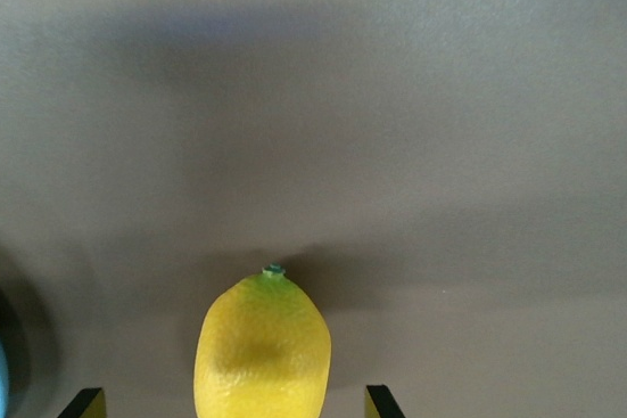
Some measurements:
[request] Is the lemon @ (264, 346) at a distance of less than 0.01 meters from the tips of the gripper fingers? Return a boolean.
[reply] False
